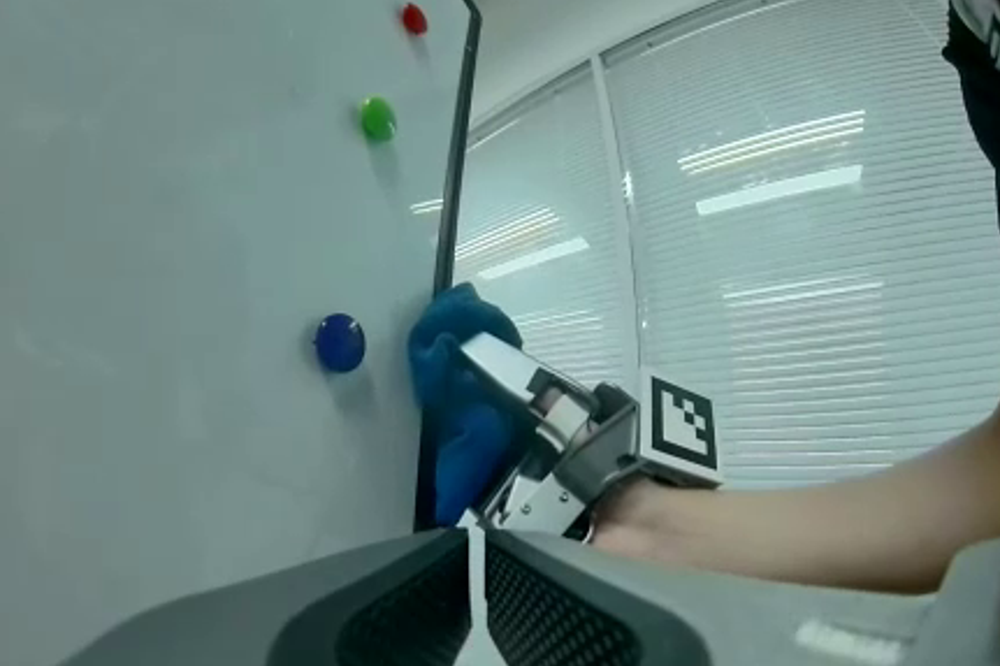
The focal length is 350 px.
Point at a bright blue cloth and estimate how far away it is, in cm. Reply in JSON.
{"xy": [476, 432], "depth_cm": 22.7}
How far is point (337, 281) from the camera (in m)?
0.19
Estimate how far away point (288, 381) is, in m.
0.16
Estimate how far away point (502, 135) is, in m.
1.14
